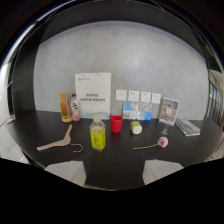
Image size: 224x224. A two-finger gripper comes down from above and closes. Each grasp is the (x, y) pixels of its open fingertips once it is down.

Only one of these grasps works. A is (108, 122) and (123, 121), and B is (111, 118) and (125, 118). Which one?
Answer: A

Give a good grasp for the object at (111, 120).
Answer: [[108, 121], [123, 122]]

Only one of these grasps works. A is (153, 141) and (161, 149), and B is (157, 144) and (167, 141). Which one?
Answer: B

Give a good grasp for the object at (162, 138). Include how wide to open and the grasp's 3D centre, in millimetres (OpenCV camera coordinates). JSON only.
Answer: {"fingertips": [[157, 139], [165, 147]], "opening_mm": 72, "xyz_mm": [266, 165, 392]}

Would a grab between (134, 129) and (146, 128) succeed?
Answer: No

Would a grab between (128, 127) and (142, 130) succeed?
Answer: Yes

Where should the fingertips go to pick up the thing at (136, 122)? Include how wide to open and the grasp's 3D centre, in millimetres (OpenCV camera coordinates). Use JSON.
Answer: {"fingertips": [[129, 126], [142, 130]], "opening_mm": 90, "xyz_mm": [147, 99, 520]}

